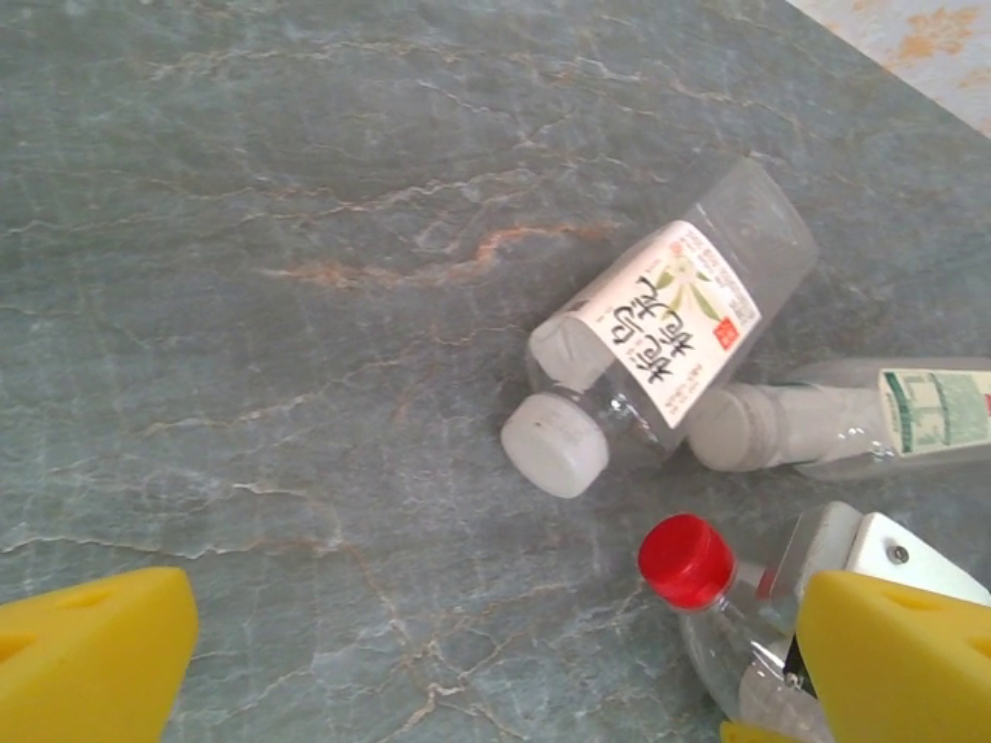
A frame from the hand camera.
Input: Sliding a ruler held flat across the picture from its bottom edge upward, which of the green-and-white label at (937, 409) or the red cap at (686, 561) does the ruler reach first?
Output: the red cap
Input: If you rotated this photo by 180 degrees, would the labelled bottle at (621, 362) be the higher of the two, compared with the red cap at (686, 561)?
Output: no
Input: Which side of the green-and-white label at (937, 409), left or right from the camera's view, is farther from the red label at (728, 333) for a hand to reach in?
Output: right
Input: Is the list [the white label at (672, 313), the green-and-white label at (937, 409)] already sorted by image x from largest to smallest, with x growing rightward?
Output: no
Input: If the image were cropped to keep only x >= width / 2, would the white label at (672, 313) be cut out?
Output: no
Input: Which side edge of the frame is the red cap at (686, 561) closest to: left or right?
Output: right
